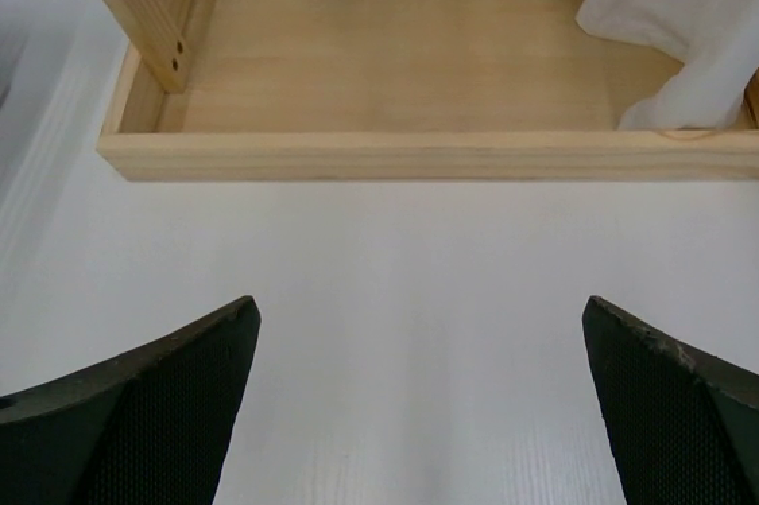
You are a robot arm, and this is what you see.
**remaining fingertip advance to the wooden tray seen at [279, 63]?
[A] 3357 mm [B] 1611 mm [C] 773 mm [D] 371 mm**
D

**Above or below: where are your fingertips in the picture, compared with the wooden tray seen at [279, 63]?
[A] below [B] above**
A

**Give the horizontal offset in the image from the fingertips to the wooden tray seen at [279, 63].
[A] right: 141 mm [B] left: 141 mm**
B

